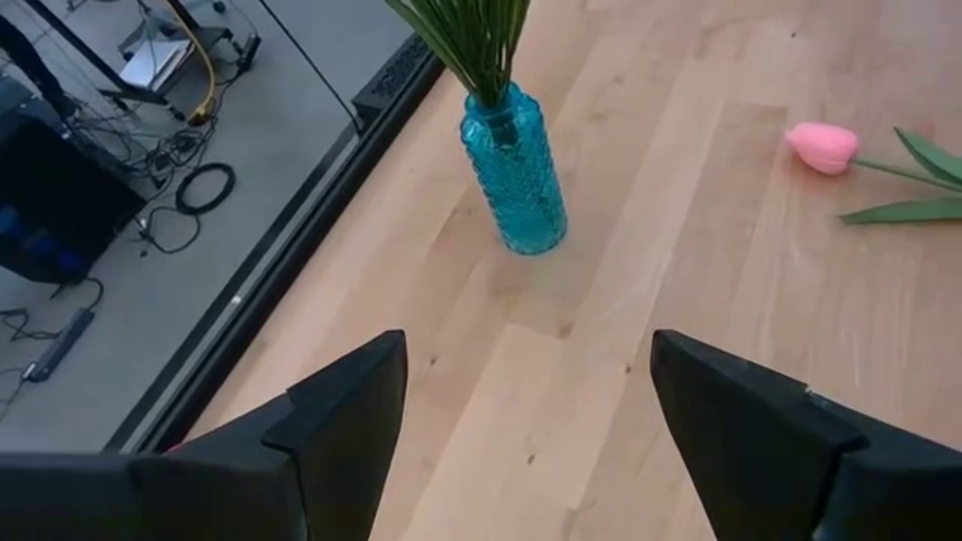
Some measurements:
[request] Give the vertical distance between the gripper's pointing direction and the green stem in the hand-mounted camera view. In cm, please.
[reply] up by 1.5 cm
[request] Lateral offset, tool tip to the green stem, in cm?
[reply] right by 26.2 cm
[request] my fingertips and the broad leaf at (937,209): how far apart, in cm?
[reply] approximately 34.6 cm
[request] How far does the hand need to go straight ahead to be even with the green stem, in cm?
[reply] approximately 26.3 cm
